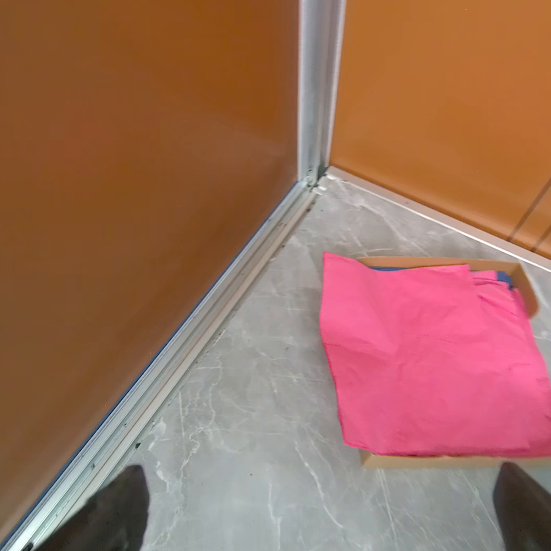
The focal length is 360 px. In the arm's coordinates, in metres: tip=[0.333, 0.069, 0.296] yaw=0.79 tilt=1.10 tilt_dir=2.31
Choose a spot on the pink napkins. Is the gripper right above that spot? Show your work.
Pink napkins: pixel (431, 354)
Spot straight below the gripper: (296, 535)
Gap right in the picture ≈ 0.136 m
Gap up in the picture ≈ 0.149 m
Picture right, in the arm's axes = (cos(yaw), sin(yaw)) = (cos(0.79), sin(0.79)) = (0.704, 0.710)
Picture up, in the arm's axes = (-sin(yaw), cos(yaw)) = (-0.710, 0.704)
Move = gap right × picture right + gap up × picture up = 0.136 × (0.704, 0.710) + 0.149 × (-0.710, 0.704) = (-0.010, 0.201) m
Target = tip + move = (0.333, 0.069) + (-0.010, 0.201) = (0.323, 0.270) m
Distance to move = √((-0.010)² + 0.201²) = 0.201 m
Lined up (within 0.02 m)? 0.201 ≥ 0.02, so no
